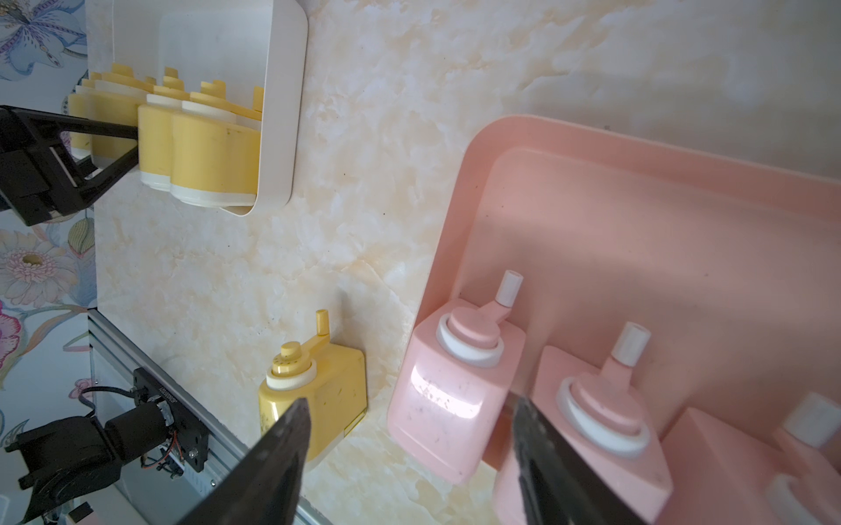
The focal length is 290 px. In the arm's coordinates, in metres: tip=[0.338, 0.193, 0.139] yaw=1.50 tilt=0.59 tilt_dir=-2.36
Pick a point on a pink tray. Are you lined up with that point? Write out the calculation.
Pink tray: at (687, 243)
Where the gripper would land: (461, 355)
Gap right in the picture ~ 0.100 m
Gap up in the picture ~ 0.050 m
Picture right, in the arm's axes = (cos(yaw), sin(yaw)) = (cos(1.50), sin(1.50)) = (0.071, 0.997)
Picture up, in the arm's axes = (-sin(yaw), cos(yaw)) = (-0.997, 0.071)
Move = gap right * picture right + gap up * picture up = 0.100 * (0.071, 0.997) + 0.050 * (-0.997, 0.071) = (-0.043, 0.103) m
Goal = tip + move = (0.338, 0.193) + (-0.043, 0.103) = (0.295, 0.296) m
Length of the move = sqrt((-0.043)**2 + 0.103**2) = 0.112 m
Lined up (within 0.02 m)? 0.112 >= 0.02, so no
